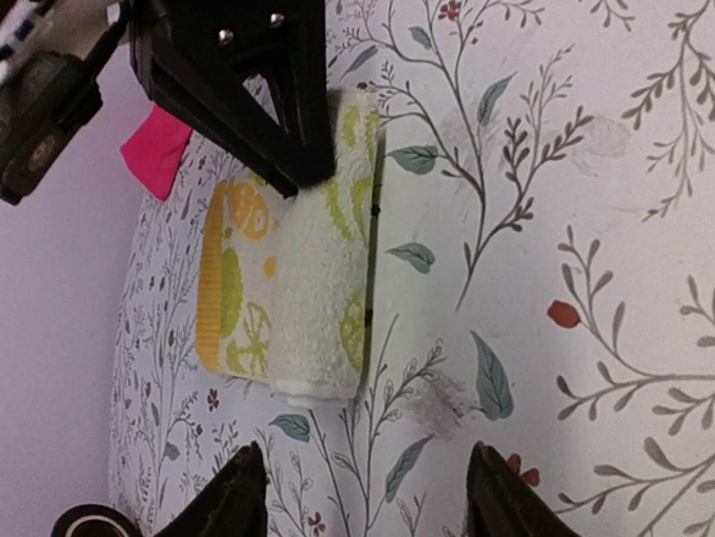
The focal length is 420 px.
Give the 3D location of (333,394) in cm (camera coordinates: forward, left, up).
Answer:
(15.5, 0.9, -4.9)

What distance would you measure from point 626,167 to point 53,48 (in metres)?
0.20

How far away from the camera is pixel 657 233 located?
10.1 centimetres

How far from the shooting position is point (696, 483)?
0.247 feet

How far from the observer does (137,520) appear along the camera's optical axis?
13.39 inches

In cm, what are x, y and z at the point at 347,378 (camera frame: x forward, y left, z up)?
(15.8, 0.4, -4.3)

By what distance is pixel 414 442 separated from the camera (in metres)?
0.15

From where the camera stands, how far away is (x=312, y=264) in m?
0.16

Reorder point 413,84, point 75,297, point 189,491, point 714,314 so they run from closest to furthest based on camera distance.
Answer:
point 714,314, point 413,84, point 189,491, point 75,297

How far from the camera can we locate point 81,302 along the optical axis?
0.48 meters

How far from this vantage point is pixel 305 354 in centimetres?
15.2

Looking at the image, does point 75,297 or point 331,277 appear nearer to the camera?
point 331,277

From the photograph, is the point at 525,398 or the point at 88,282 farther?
the point at 88,282

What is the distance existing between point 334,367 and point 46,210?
53.4 centimetres

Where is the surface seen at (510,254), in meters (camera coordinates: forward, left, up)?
(0.136, -0.052, 0.005)

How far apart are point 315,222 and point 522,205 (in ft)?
0.25

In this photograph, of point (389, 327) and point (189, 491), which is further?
point (189, 491)

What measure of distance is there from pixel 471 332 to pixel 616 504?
0.250 feet

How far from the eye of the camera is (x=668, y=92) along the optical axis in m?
0.10

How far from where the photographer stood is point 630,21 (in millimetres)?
114

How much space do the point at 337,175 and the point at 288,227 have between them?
28 millimetres

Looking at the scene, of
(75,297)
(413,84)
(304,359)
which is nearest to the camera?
(304,359)

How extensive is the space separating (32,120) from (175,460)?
28.2 centimetres
